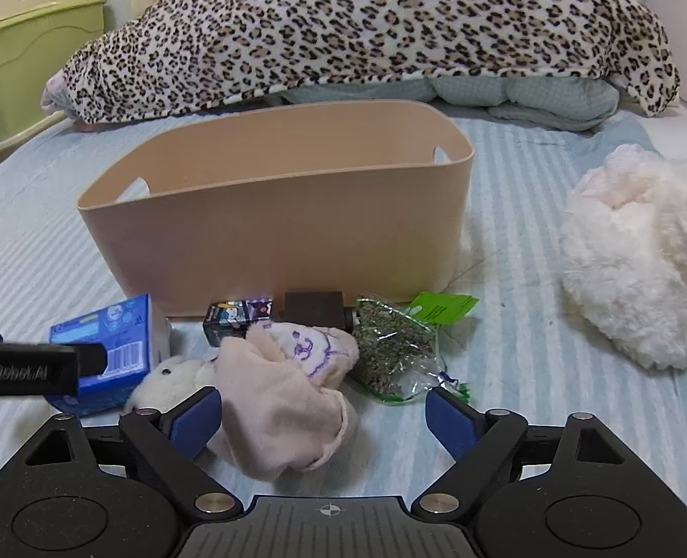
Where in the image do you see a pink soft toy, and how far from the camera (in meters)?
(286, 401), 0.153 meters

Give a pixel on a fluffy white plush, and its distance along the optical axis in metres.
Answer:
[647, 258], 0.202 metres

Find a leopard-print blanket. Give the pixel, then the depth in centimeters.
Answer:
[372, 25], 56.6 centimeters

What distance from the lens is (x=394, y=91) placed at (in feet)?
2.203

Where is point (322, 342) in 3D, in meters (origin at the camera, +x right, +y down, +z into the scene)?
(-0.011, 0.033, 0.198)

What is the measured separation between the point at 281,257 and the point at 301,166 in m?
0.187

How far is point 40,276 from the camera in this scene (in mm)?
353

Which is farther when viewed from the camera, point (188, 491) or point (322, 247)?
point (322, 247)

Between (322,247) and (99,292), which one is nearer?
(322,247)

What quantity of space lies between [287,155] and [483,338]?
272 mm

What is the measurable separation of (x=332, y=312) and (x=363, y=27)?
575 millimetres

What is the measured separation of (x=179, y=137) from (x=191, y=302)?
20.8 cm

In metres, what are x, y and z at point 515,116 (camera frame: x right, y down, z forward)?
(0.344, -0.328, 0.655)

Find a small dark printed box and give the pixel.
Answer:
[238, 319]

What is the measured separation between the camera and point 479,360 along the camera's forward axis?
0.245 meters

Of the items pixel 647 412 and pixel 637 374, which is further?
pixel 637 374

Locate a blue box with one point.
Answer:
(108, 340)

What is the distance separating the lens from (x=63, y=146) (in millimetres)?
775

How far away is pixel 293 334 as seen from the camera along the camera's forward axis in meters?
0.198

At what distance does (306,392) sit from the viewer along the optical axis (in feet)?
0.520

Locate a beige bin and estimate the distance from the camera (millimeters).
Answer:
(276, 233), 234 millimeters

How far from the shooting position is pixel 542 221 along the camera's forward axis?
373 mm

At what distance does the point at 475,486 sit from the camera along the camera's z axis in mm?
60
